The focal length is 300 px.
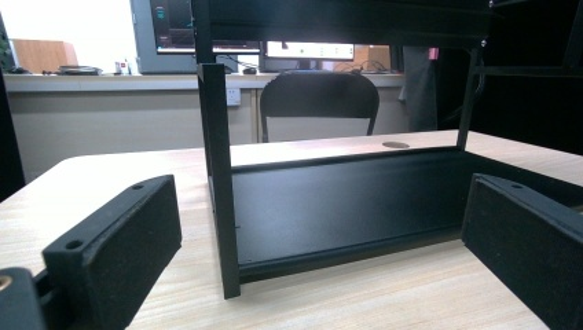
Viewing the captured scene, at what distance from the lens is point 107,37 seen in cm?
364.3

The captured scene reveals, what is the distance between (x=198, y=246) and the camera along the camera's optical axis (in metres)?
0.25

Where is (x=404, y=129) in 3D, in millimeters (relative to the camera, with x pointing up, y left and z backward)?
(222, -732, -1897)

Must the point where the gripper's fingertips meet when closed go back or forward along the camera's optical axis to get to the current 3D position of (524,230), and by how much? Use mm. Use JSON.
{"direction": "back", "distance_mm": 42}

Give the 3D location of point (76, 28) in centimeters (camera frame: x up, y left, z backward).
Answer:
(163.7, 256.1, -354.1)

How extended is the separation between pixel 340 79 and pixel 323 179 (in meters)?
0.79

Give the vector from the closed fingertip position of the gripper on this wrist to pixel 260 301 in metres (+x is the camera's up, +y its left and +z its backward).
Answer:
(-0.082, 0.030, -0.080)

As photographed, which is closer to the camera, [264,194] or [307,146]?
[264,194]

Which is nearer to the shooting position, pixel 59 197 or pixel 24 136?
pixel 59 197

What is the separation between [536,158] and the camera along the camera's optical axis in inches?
18.77

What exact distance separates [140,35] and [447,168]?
184.6 centimetres

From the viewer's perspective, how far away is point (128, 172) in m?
0.42

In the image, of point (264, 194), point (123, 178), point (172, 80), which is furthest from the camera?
point (172, 80)

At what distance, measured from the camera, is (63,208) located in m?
0.31

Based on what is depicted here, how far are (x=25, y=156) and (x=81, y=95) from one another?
0.37m

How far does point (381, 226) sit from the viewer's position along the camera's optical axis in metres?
0.26

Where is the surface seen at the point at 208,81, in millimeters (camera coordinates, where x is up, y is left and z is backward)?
(41, 41, -148)

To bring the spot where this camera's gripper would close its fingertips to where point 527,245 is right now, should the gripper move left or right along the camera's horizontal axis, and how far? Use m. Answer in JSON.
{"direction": "right", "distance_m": 0.045}

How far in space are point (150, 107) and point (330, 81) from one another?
2.927 ft

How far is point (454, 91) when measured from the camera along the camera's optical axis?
1.51 metres

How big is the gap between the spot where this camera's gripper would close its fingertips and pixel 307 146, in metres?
0.44

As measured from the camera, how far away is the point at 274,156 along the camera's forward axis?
0.48 metres

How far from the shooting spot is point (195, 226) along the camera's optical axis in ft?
0.93

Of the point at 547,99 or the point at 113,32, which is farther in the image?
the point at 113,32

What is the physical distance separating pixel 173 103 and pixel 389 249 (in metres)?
1.43

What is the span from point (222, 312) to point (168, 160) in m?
0.34

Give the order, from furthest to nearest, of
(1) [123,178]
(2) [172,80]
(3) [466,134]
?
(2) [172,80]
(3) [466,134]
(1) [123,178]
